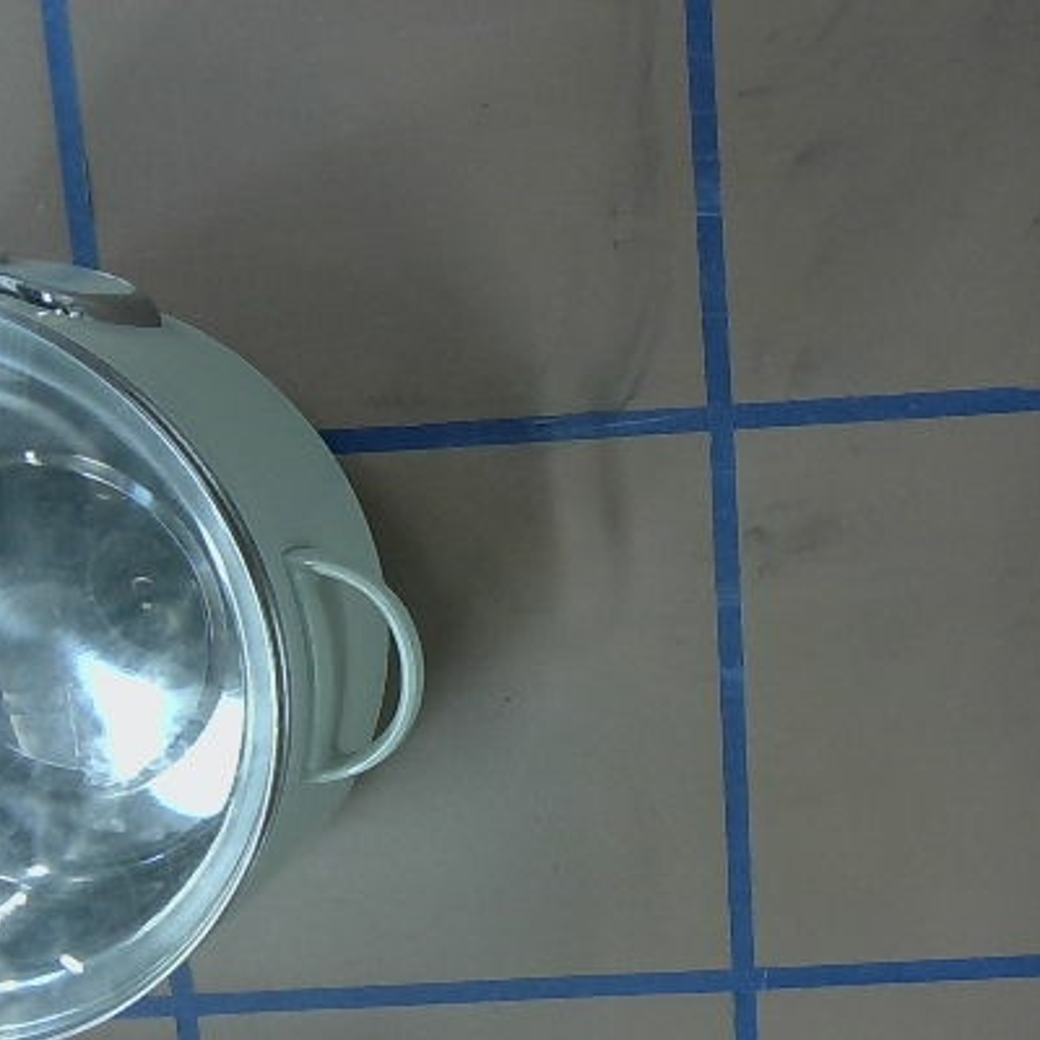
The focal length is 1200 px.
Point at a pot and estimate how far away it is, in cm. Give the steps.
Position in the image: (115, 617)
Edge pixels: (122, 282), (122, 1007)
Size in the image = 1007 − 282 = 725 px
Real size ≈ 23.3 cm
Depth = focal length × real size ÷ size in the image = 1200 × 23.3 ÷ 725 = 38.6 cm
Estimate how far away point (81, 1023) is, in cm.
38.6
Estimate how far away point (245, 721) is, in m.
0.361
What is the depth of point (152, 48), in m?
0.450
